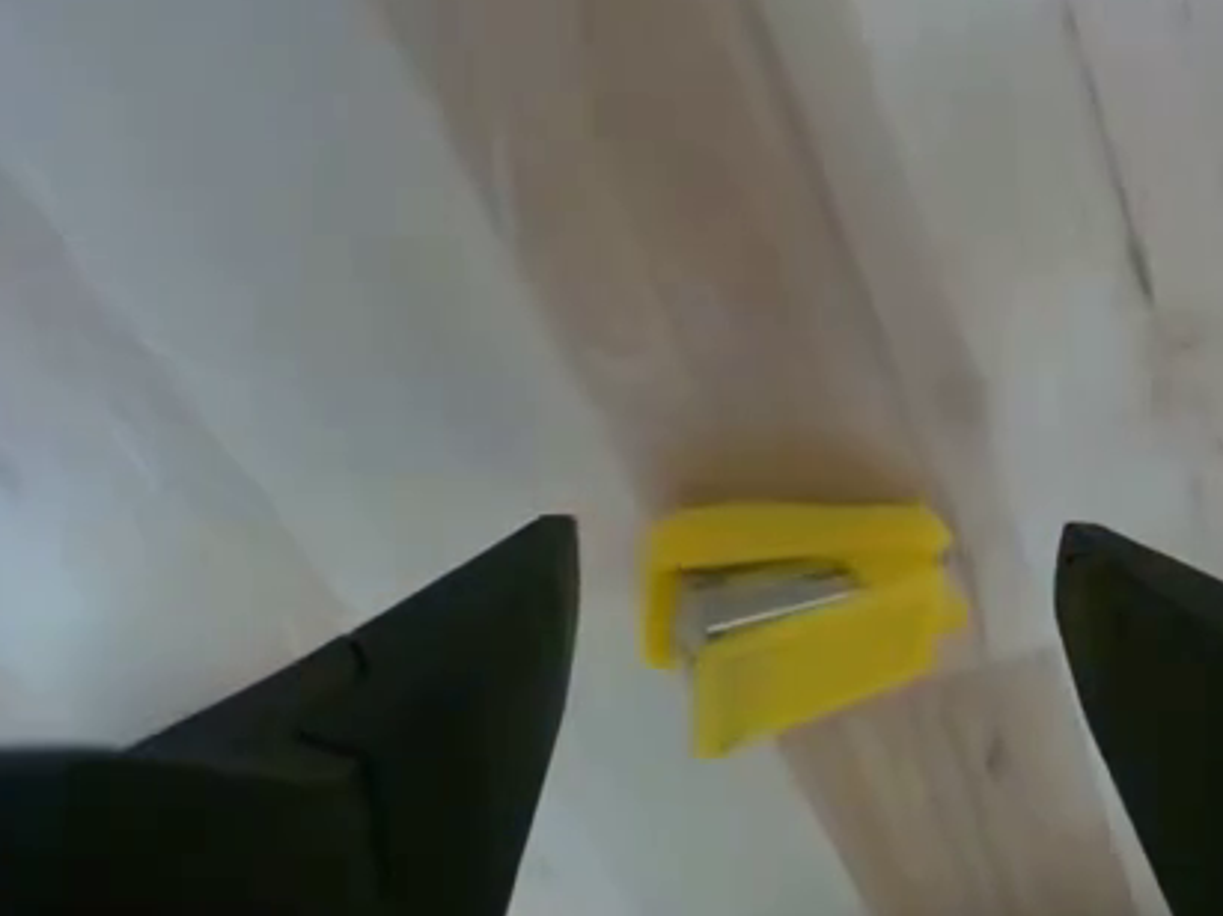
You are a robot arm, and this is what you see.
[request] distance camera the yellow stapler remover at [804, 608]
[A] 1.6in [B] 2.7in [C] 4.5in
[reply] C
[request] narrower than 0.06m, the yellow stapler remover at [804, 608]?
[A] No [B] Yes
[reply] B
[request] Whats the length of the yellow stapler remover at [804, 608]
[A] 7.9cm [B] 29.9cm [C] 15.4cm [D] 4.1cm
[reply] D
